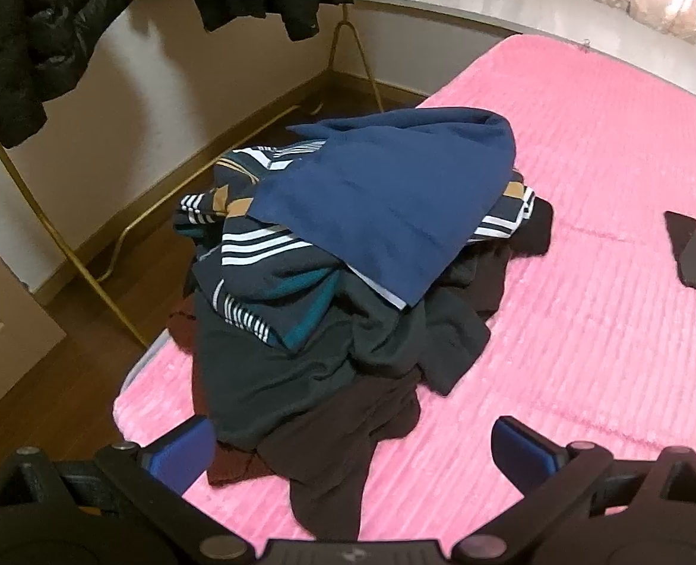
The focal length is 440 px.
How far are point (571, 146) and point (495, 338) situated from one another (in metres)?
0.466

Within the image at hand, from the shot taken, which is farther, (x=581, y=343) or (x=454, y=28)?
(x=454, y=28)

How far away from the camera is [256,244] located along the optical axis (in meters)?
0.447

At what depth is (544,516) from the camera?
6.4cm

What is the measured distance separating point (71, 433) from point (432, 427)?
1108mm

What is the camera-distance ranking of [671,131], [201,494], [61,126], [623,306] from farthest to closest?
[61,126]
[671,131]
[623,306]
[201,494]

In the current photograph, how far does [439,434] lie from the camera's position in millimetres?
437

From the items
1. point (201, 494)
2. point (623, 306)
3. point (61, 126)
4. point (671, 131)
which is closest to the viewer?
point (201, 494)

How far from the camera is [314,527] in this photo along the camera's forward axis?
1.217ft

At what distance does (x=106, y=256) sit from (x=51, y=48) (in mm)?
1025

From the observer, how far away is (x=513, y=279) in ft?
1.825

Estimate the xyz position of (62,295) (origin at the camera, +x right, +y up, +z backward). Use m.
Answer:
(-1.038, -0.028, -1.354)

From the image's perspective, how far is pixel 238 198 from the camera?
50.4 centimetres

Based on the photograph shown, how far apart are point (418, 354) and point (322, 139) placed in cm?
36.6

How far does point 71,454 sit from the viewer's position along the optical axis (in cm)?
99.7

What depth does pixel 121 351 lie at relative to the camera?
1186 mm

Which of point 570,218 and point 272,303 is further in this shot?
point 570,218

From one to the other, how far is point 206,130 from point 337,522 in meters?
1.497

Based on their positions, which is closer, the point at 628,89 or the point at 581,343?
the point at 581,343

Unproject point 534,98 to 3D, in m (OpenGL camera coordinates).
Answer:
(0.396, 0.405, -0.830)

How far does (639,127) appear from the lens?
0.771 m

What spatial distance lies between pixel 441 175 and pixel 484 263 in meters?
0.118

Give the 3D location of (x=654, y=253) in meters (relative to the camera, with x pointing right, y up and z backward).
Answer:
(0.475, 0.055, -0.563)
